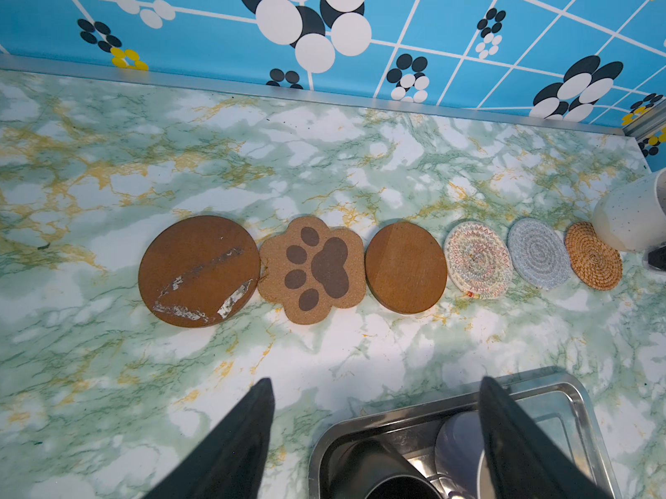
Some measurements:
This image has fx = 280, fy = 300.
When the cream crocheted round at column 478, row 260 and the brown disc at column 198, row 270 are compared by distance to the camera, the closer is the brown disc.
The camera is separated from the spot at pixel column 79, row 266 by 0.309 m.
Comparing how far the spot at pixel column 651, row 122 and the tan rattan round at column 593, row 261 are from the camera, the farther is the spot at pixel column 651, row 122.
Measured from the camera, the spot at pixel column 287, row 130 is 0.393 m away.
